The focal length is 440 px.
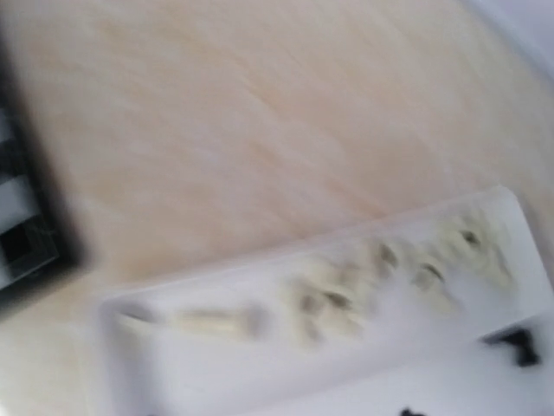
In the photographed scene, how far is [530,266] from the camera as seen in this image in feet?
0.821

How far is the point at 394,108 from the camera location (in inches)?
12.38

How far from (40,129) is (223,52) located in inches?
5.74

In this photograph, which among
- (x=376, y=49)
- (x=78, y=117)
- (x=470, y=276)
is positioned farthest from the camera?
(x=376, y=49)

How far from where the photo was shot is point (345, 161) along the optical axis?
297 millimetres

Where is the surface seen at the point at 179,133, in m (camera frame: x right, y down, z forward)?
(-0.064, -0.051, 0.296)

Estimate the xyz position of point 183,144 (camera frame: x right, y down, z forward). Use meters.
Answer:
(-0.060, -0.043, 0.293)

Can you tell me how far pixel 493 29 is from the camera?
13.85 inches

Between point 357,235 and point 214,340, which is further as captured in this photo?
point 357,235

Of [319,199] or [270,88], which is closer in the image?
[319,199]

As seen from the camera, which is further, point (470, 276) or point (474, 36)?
point (474, 36)

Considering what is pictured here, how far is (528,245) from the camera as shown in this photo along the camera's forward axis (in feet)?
0.823

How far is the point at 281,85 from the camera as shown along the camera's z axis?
0.314 metres

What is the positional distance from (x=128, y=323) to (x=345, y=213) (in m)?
0.152

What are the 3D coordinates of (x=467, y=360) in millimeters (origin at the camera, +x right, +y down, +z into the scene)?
(122, 95, 255)

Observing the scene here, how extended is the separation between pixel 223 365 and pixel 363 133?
180mm

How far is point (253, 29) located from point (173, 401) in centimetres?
27.0

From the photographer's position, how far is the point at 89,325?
250 millimetres

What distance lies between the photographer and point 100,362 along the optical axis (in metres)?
0.243

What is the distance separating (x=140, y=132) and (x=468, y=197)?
23.3 cm

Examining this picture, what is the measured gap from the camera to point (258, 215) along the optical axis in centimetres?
28.0

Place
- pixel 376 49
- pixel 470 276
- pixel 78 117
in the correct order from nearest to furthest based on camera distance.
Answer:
pixel 470 276 < pixel 78 117 < pixel 376 49

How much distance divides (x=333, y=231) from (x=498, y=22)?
264 mm
